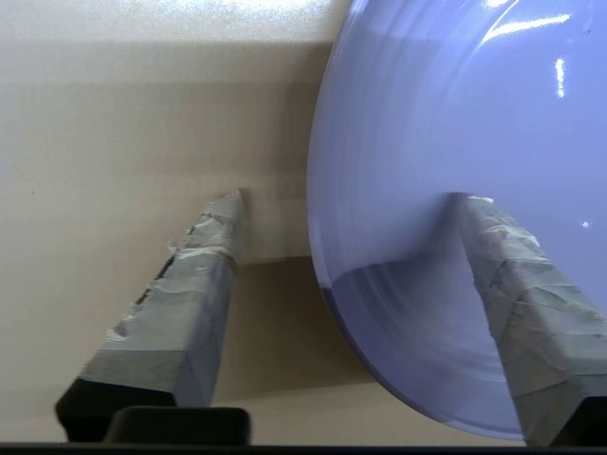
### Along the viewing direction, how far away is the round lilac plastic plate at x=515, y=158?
Somewhere near 0.131 meters.

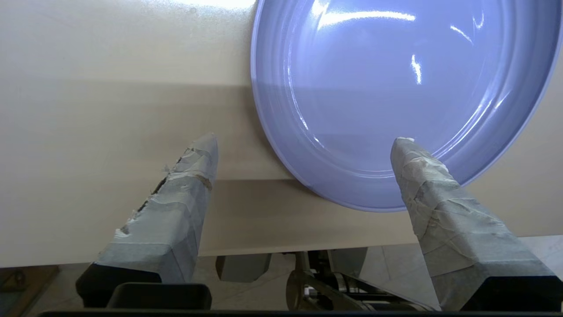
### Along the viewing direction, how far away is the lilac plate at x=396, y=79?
Somewhere near 0.191 meters.

